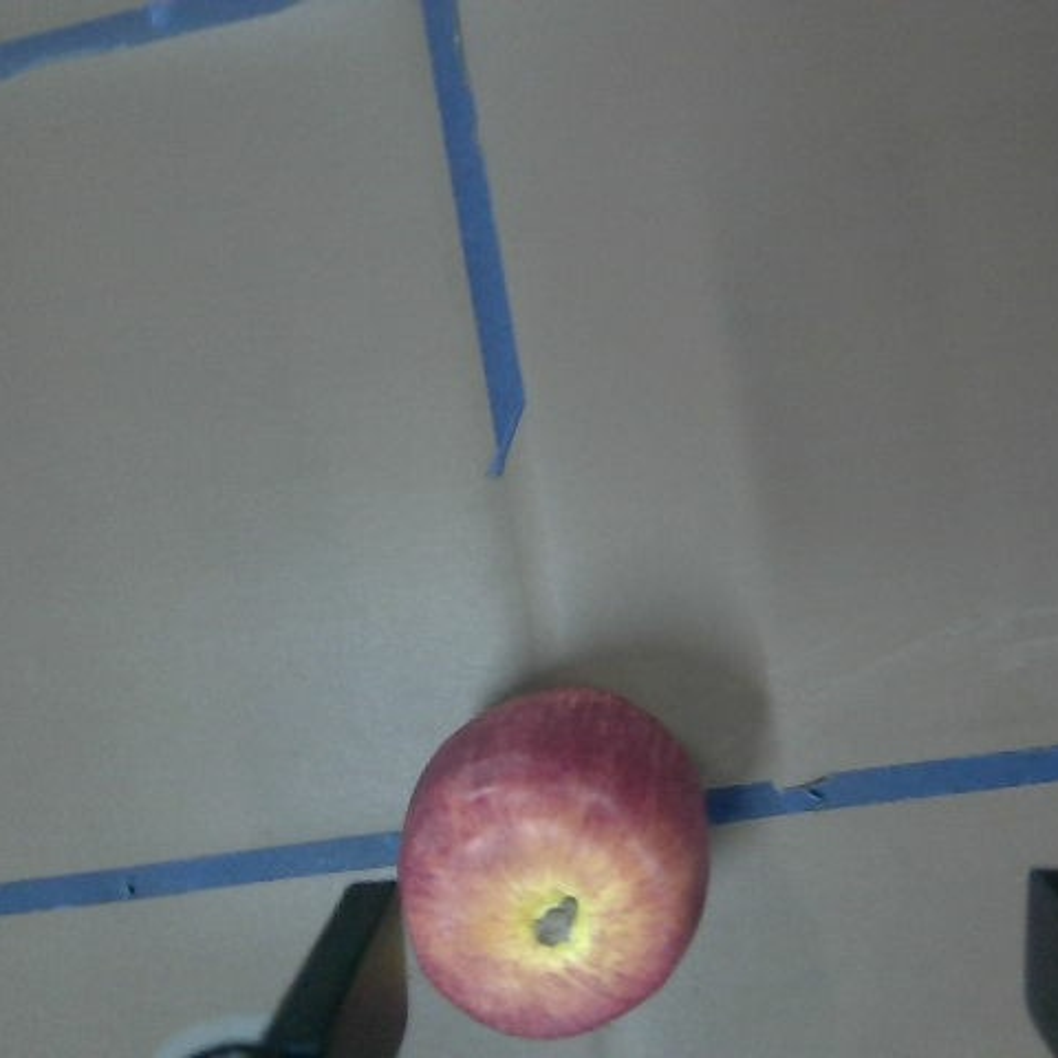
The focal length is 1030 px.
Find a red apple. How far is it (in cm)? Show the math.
Position in the image: (552, 860)
Edge pixels: (400, 862), (708, 862)
Apparent span = 708 − 400 = 308 px
Physical span ≈ 7.2 cm
Depth = focal length × physical span / apparent span = 1030 × 7.2 / 308 = 24.1 cm
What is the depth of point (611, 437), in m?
0.276
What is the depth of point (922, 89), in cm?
25.9
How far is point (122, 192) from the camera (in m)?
0.283
